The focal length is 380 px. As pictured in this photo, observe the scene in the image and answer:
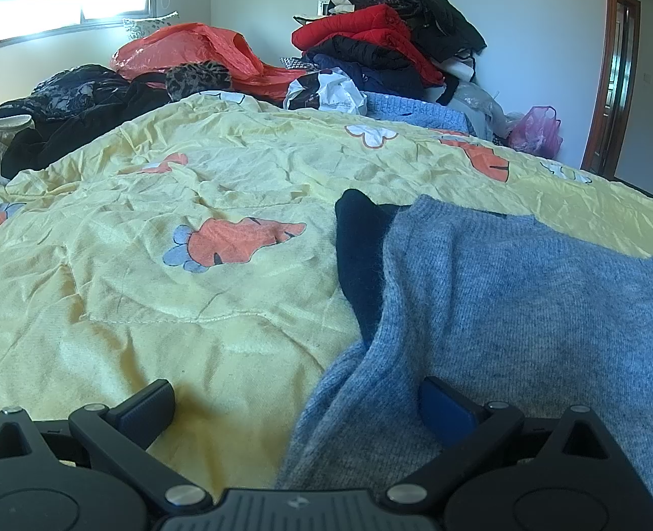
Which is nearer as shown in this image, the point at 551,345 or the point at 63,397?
the point at 63,397

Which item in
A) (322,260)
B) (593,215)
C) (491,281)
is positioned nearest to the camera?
(491,281)

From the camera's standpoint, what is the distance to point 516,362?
0.149 metres

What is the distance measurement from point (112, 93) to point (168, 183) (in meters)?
0.571

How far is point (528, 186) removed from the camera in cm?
42.1

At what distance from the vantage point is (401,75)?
58.54 inches

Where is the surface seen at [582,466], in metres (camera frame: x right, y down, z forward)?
(0.055, 0.040, 0.057)

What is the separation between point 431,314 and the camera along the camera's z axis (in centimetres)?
17.0

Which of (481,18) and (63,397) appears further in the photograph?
(481,18)

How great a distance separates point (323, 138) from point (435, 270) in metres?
0.304

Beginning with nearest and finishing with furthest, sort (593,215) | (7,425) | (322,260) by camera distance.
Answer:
(7,425) < (322,260) < (593,215)

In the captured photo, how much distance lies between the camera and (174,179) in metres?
0.323

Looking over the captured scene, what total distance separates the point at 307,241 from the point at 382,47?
150.6 cm

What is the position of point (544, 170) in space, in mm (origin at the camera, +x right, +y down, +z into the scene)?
(336, -150, 499)

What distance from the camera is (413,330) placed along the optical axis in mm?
154

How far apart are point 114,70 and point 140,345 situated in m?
1.031

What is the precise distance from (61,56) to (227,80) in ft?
5.077

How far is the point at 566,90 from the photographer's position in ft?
5.748

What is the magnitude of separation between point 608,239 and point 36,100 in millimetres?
980

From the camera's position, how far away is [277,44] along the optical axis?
229.4cm

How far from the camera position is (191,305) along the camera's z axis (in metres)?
0.183

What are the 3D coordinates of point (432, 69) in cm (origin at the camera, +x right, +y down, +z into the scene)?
(52.8, -95.5, 161.0)

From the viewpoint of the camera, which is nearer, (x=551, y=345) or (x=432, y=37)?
(x=551, y=345)
